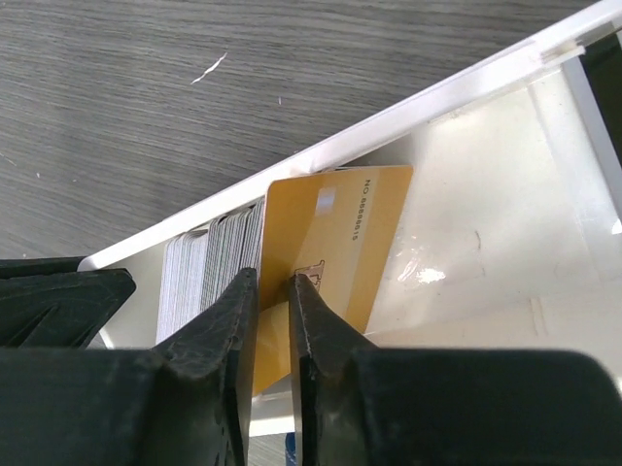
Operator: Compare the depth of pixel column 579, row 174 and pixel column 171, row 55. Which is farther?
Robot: Pixel column 171, row 55 is further.
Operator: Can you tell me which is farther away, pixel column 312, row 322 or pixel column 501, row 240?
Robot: Pixel column 501, row 240 is the farther one.
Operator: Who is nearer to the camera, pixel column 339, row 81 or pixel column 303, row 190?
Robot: Pixel column 303, row 190, I think.
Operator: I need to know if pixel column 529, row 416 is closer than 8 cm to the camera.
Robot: yes
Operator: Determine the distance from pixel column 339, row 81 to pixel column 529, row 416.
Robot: Somewhere around 17.1 cm.
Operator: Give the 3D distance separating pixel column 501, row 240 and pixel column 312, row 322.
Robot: Around 11.3 cm.
